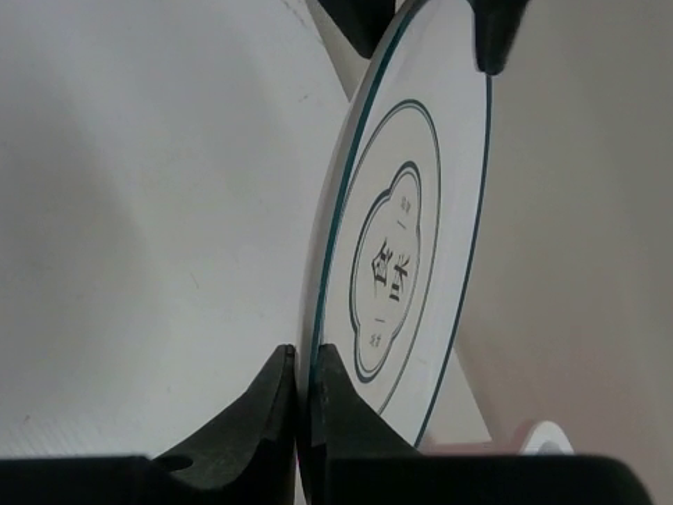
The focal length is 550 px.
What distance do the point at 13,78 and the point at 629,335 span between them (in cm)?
55.6

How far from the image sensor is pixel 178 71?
44.4cm

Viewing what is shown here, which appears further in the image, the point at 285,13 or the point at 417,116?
the point at 285,13

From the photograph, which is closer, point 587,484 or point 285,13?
point 587,484

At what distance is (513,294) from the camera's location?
0.59 metres

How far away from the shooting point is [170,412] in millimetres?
376

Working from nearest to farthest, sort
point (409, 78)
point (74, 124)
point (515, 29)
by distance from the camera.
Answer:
point (515, 29), point (409, 78), point (74, 124)

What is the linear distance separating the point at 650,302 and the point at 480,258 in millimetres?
166

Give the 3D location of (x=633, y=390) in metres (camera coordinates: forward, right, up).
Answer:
(0.550, 0.301, -0.140)

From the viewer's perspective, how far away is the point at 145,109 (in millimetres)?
414

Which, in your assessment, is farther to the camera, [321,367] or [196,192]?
[196,192]

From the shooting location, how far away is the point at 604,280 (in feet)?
1.72

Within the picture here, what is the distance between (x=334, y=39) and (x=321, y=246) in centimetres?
51.4

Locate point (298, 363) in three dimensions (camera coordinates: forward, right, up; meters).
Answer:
(0.124, -0.009, -0.025)

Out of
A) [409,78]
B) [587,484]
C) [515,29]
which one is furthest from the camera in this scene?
[409,78]

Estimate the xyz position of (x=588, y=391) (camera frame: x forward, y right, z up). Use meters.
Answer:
(0.581, 0.270, -0.149)

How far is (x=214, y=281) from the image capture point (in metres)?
0.43

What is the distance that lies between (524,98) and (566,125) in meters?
0.04

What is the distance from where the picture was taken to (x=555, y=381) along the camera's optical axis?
60.0 cm

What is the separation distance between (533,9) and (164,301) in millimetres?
382

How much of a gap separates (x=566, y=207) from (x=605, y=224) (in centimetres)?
3.7

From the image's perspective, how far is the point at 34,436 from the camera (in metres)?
0.31

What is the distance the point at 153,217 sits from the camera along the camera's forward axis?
400mm
